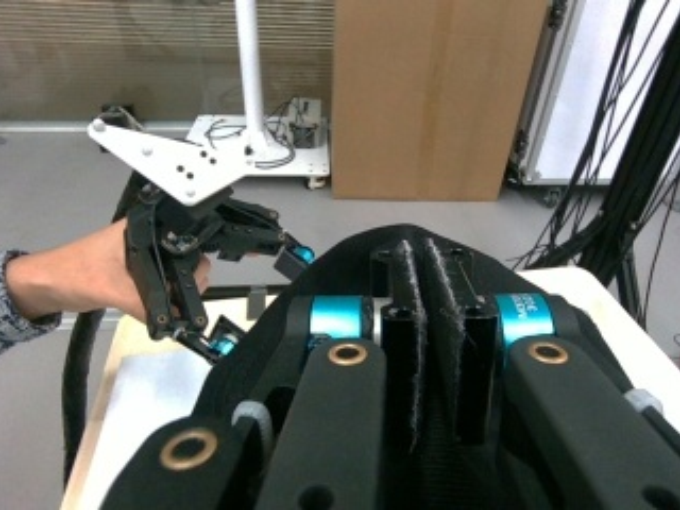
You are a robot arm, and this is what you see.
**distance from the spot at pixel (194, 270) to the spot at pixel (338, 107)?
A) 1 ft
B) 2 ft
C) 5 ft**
C

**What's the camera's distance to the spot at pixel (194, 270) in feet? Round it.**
1 ft

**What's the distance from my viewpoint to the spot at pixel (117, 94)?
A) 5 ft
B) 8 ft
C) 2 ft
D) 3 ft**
B

